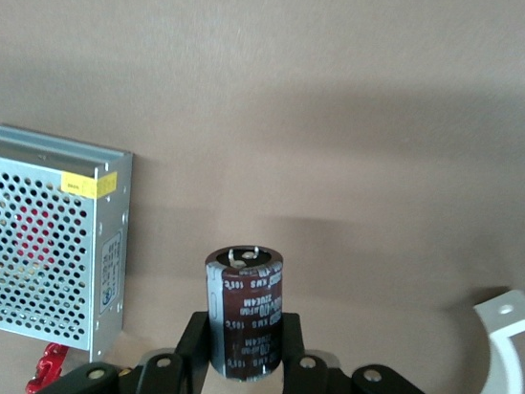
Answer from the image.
To grasp the rigid capacitor near (244,290), the gripper must open about 1.1 inches.
Physically, the rigid capacitor near (244,290) is about 2.1 inches in length.
From where the picture was taken, the rigid capacitor near (244,290) is about 5.2 inches away.
